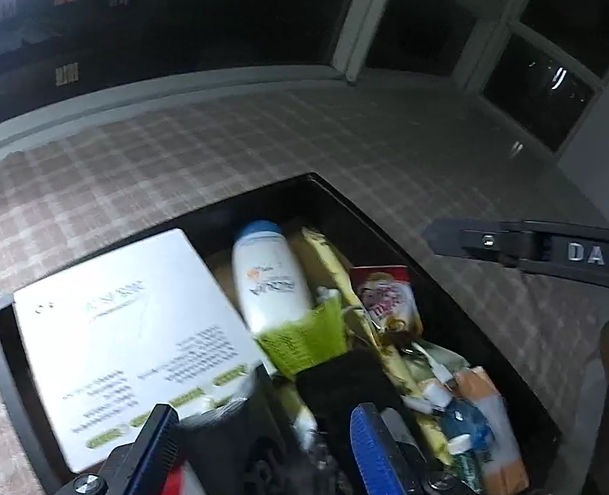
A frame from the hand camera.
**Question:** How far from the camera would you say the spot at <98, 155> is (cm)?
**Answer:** 36.9

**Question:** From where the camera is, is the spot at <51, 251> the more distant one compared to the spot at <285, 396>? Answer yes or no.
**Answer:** yes

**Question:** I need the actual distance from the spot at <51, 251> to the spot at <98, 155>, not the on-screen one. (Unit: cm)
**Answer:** 15.3

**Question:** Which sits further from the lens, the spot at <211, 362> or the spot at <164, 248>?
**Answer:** spot at <164, 248>

